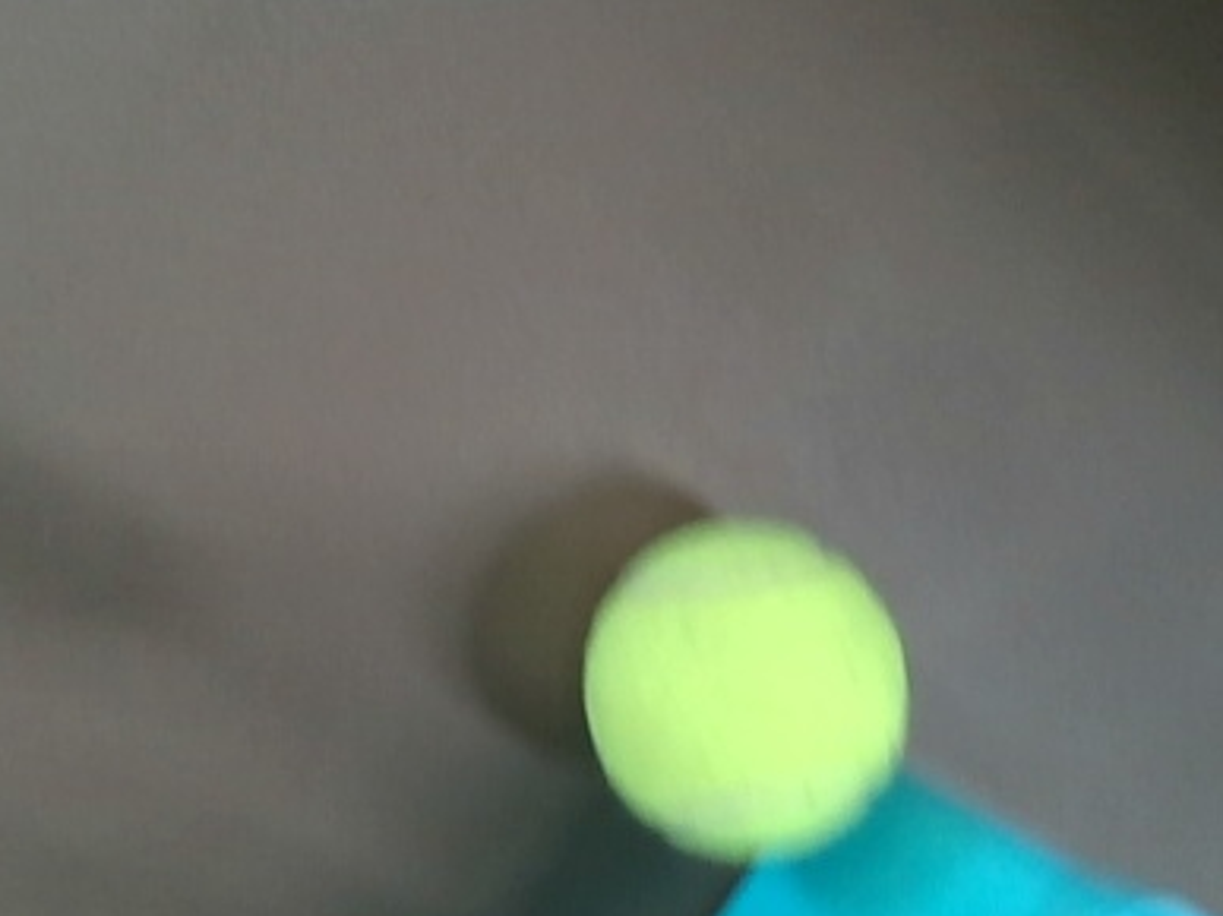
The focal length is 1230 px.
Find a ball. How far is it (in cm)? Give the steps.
Position in the image: (747, 693)
Endpoints: (586, 690), (905, 690)
Span in the image = 905 - 586 = 319 px
Physical span: about 6.6 cm
Distance = focal length * physical span / span in the image = 1230 * 6.6 / 319 = 25.4 cm
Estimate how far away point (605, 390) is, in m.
0.268
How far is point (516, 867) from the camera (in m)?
0.290
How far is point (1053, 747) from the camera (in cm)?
33.1
